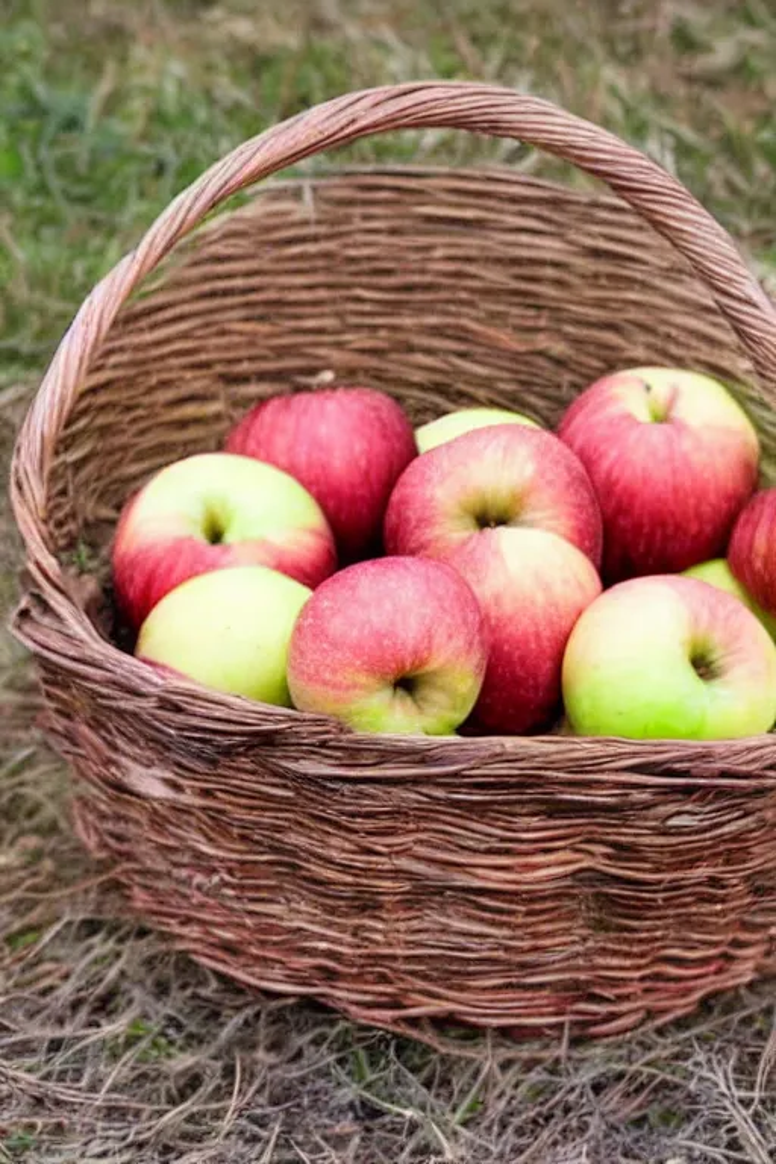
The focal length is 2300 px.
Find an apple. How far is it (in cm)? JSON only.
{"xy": [215, 528], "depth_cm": 81.3}
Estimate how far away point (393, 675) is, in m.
0.710
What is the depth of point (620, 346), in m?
0.915
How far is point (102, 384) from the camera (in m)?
0.865
